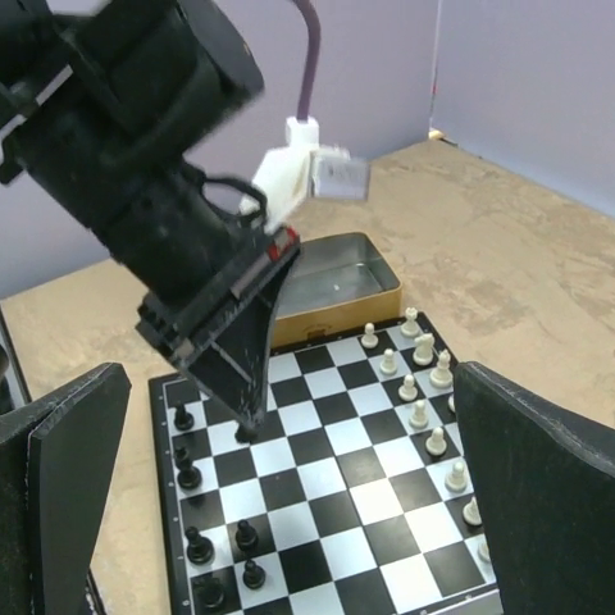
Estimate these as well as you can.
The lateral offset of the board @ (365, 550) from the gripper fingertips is 5.1 centimeters right.
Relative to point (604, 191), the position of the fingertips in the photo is lower.
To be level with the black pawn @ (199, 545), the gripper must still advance 3.5 centimeters.
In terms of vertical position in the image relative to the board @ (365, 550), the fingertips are further up.
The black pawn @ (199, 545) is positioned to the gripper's left.
